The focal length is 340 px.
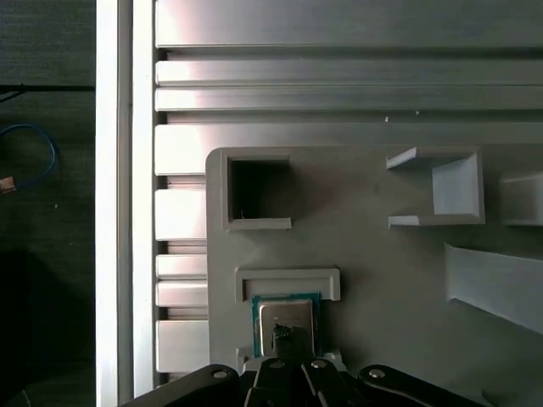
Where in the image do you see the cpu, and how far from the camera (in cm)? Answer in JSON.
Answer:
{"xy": [276, 315], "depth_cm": 18.2}

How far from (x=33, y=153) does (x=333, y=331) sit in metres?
1.210

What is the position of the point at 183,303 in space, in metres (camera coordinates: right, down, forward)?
(-0.054, 0.059, 0.204)

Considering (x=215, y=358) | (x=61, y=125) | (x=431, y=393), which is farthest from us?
(x=61, y=125)

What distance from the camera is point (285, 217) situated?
19.8cm

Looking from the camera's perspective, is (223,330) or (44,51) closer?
(223,330)

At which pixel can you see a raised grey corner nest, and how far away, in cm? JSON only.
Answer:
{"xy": [288, 282], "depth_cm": 18.8}

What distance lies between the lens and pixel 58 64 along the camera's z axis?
1070mm

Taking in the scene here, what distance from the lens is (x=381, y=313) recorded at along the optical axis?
19.8cm

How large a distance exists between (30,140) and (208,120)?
1145mm

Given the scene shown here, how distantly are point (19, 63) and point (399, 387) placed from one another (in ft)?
4.574

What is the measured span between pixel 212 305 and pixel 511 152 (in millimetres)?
202

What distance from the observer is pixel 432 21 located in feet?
0.686

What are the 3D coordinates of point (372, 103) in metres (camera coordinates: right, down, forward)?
(0.063, -0.065, 0.208)

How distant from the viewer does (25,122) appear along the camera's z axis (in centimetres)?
107.0

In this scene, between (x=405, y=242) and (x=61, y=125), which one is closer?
(x=405, y=242)

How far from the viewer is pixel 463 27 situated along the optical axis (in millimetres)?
209

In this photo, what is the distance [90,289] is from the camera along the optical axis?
1048 millimetres

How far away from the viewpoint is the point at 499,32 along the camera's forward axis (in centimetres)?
20.9
